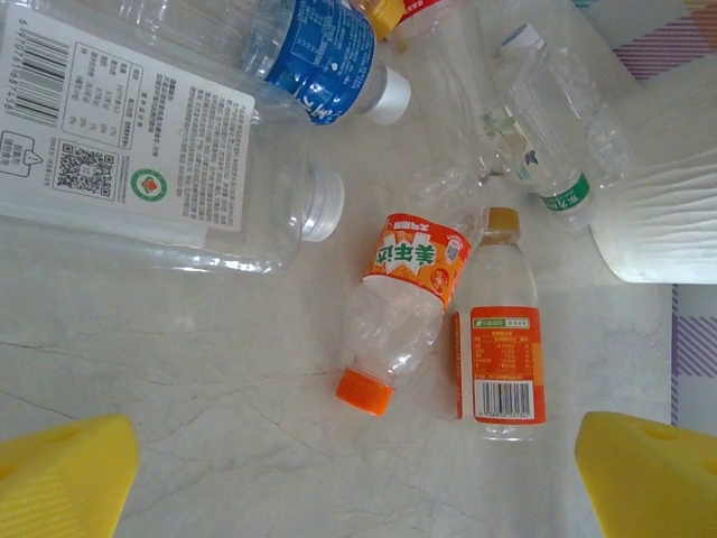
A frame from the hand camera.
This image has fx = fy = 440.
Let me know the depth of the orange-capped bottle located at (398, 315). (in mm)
238

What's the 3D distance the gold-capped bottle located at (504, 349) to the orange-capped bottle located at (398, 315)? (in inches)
4

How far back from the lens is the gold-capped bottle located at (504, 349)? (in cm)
28

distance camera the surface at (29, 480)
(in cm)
6

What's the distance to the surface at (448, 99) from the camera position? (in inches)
12

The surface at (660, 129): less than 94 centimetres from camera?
Yes.

